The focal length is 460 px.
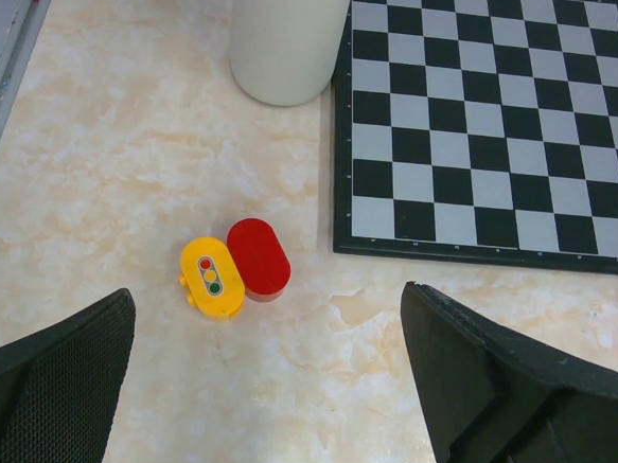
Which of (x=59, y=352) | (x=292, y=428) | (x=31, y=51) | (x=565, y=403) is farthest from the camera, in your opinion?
(x=31, y=51)

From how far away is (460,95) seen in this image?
442mm

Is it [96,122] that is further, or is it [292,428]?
[96,122]

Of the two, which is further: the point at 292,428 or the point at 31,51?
the point at 31,51

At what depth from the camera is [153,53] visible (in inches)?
17.11

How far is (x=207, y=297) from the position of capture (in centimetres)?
33.4

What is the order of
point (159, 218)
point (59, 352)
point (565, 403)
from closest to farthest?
point (565, 403)
point (59, 352)
point (159, 218)

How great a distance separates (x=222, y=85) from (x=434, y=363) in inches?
14.71

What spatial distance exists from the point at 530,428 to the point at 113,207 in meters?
0.36

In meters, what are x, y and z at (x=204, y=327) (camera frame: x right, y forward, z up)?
(-0.084, 0.357, -0.076)

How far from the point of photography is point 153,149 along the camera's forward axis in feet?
1.32

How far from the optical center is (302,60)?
377 mm

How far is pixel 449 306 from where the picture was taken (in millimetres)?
125

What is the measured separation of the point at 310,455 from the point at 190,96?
12.82 inches

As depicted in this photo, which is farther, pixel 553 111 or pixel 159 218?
pixel 553 111

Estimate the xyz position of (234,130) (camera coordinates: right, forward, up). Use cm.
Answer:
(-6.9, 41.9, 9.3)

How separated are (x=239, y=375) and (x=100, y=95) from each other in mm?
282

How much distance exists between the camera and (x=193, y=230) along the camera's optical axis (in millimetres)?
382

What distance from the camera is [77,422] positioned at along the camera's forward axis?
0.327 ft

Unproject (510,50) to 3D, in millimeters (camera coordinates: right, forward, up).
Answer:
(199, 470, 180)

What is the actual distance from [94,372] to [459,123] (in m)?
0.40

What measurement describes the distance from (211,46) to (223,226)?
0.622 ft

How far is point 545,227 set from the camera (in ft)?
1.34
